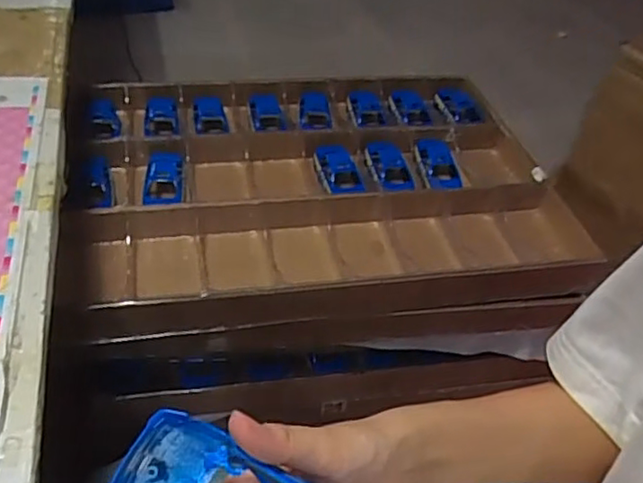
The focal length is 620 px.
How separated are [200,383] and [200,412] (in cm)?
3.9

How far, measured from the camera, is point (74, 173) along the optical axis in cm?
82.1

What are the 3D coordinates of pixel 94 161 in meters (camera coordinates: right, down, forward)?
(-0.304, -0.108, 0.820)

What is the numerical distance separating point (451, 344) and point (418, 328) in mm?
64

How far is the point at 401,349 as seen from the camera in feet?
2.561

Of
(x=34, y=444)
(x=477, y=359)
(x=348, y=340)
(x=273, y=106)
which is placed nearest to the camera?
(x=34, y=444)

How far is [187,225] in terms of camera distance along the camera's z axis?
29.58 inches

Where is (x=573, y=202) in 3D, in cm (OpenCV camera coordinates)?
(46.5, -7.2, 114.6)

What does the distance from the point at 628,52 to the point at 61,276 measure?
0.879 m

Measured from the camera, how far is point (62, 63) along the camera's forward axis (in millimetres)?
671

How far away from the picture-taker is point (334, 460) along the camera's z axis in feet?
0.838

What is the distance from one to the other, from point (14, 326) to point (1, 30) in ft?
1.492

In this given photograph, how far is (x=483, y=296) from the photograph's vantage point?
0.746 meters

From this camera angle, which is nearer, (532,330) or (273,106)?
(532,330)

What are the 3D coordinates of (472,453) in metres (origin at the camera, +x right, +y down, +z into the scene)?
(0.083, 0.116, 0.338)

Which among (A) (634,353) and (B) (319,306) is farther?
(B) (319,306)

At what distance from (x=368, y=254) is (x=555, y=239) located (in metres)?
0.268

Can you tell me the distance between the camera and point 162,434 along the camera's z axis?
0.818ft

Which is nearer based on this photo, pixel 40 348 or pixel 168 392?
pixel 40 348

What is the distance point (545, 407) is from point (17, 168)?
1.506 ft

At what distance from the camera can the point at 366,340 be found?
748 millimetres

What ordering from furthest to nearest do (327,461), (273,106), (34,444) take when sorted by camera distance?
(273,106) → (34,444) → (327,461)

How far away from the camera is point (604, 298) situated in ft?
1.223
